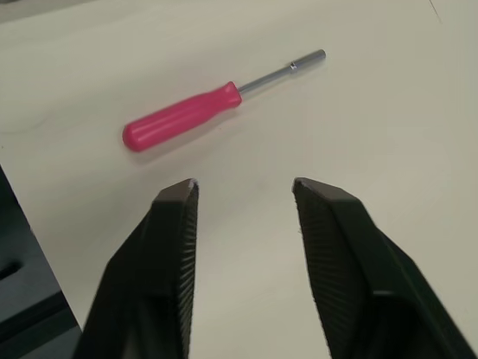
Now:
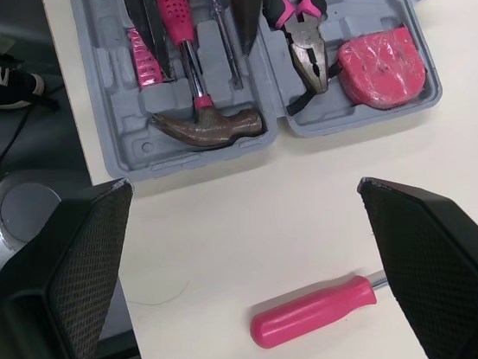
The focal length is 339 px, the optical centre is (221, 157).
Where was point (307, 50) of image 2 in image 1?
out of view
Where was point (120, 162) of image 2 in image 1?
out of view
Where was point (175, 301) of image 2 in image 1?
[41, 128]
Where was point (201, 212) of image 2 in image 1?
[59, 38]
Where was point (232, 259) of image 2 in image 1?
[98, 82]
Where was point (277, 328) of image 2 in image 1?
[147, 129]
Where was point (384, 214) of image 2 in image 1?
on the gripper
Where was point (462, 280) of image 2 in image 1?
on the gripper
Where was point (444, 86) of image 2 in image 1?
out of view
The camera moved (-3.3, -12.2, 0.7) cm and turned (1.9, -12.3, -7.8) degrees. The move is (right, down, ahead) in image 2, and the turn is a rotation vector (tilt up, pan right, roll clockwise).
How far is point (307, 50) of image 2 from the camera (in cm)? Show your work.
Match in image 1: out of view, so can't triangulate
Depth by eye ≈ 24.4 cm
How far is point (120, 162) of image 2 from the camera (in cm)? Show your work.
Match in image 1: out of view, so can't triangulate
Depth by eye ≈ 22.2 cm
